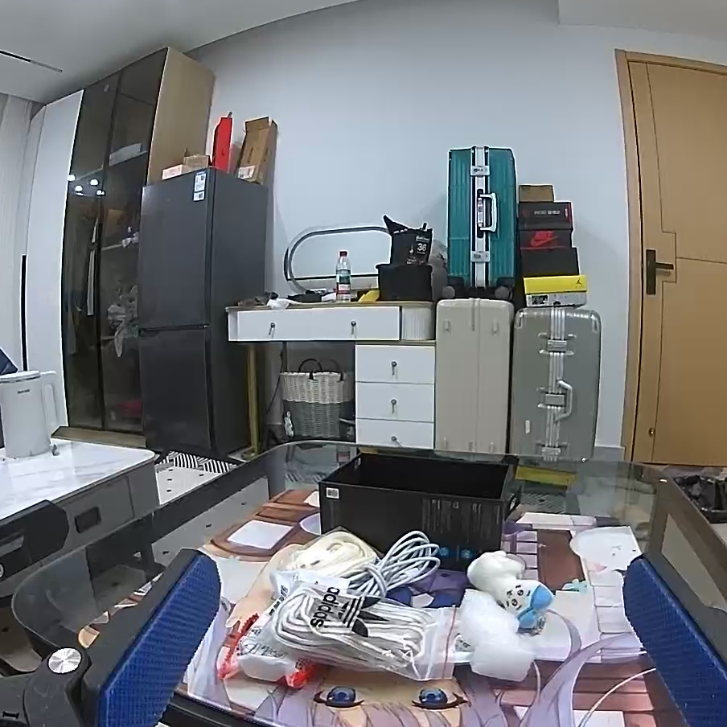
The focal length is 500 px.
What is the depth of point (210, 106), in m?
2.470
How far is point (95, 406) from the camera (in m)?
2.518
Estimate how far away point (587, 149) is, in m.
2.067
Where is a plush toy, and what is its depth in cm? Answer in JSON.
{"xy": [499, 574], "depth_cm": 37.8}
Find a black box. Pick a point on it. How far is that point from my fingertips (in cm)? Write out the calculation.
Where the fingertips would meet: at (426, 554), depth ≈ 12.9 cm
Black box: at (379, 499), depth ≈ 44.7 cm
Forward = object depth - fingertip depth = 44.7 - 12.9 = 31.8 cm
Right of the fingertips ≈ -4.1 cm
Down from the fingertips ≈ 3.7 cm
Straight-line distance = sqrt(forward^2 + right^2 + down^2) = sqrt(31.8^2 + (-4.1)^2 + 3.7^2) = 32.3 cm
